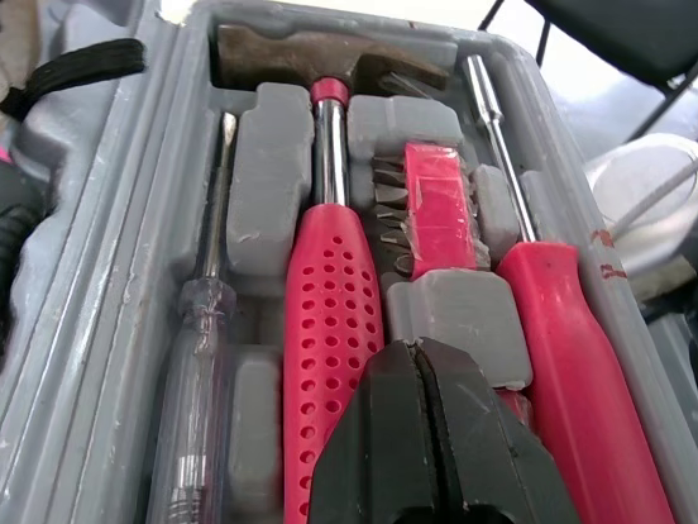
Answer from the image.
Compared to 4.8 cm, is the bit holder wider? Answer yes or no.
No.
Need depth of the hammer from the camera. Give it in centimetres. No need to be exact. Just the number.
15
